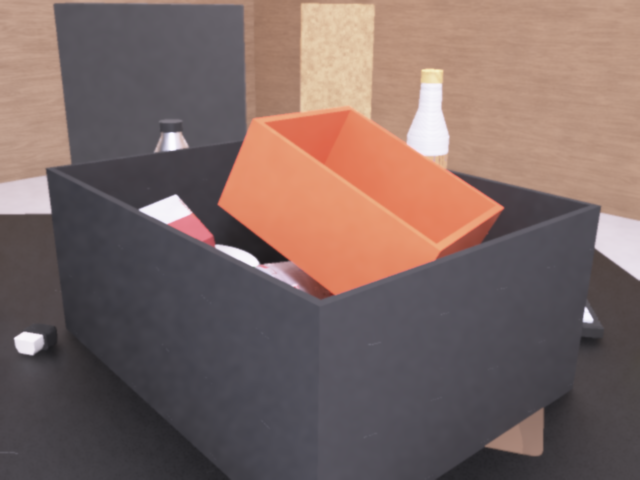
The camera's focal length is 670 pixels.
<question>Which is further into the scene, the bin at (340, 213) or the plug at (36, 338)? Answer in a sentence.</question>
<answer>The plug is more distant.</answer>
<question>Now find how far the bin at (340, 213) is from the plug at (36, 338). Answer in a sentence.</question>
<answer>My estimate is 354 mm.</answer>
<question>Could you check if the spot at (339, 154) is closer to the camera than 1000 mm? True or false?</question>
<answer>True</answer>
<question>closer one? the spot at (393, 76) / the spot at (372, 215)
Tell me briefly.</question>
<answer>The spot at (372, 215), it seems.</answer>
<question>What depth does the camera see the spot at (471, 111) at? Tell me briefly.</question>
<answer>3536 mm.</answer>
